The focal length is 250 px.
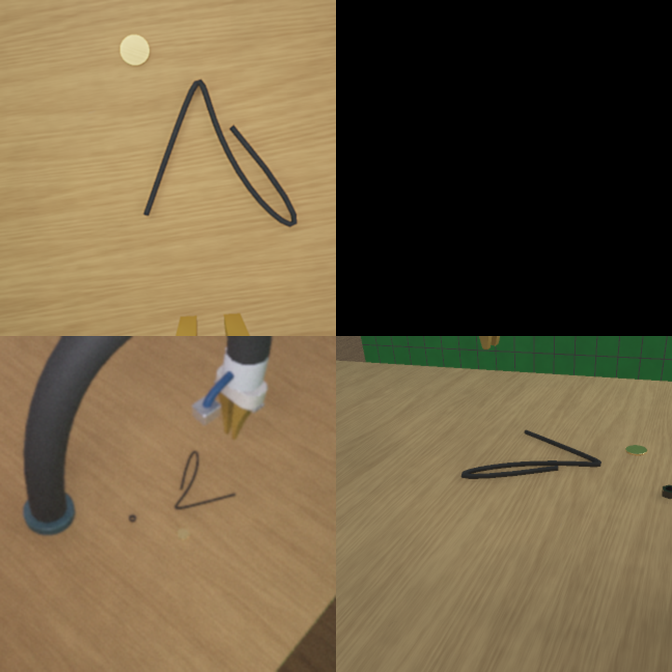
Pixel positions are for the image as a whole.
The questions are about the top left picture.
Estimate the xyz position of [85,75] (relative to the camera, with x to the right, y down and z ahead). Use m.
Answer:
(-0.065, -0.074, 0.213)

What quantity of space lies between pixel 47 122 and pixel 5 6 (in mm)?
92

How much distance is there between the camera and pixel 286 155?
0.199 m

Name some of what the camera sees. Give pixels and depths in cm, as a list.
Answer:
- coin (134, 49): 20.4 cm

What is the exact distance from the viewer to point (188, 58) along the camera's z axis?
20.1cm

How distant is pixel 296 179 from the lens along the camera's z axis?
0.200 metres

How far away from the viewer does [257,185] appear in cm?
20.5

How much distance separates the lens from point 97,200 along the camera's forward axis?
22.3 centimetres

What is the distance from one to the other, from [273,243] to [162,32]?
7.70 inches

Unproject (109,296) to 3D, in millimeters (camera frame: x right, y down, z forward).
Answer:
(-50, 112, 231)

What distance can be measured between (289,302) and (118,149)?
0.199m

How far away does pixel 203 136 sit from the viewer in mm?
206

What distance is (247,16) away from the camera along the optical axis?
192 millimetres

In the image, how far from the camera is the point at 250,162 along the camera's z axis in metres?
0.203

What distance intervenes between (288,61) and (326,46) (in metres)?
0.032
